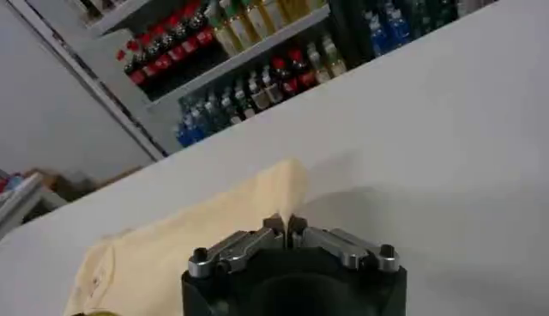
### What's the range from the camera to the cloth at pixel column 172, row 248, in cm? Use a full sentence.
The camera is separated from the cloth at pixel column 172, row 248 by 30.7 centimeters.

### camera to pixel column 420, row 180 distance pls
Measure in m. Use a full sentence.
The estimated depth of pixel column 420, row 180 from the camera is 0.232 meters.

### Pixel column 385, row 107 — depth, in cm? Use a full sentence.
The camera sees pixel column 385, row 107 at a depth of 32.3 centimeters.

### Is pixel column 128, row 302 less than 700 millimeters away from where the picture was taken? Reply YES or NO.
YES.

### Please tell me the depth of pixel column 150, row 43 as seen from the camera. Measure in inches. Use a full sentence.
Pixel column 150, row 43 has a depth from the camera of 45.3 inches.

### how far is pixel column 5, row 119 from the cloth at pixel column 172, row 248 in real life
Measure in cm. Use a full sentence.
distance from the cloth at pixel column 172, row 248 to pixel column 5, row 119 is roughly 259.6 centimeters

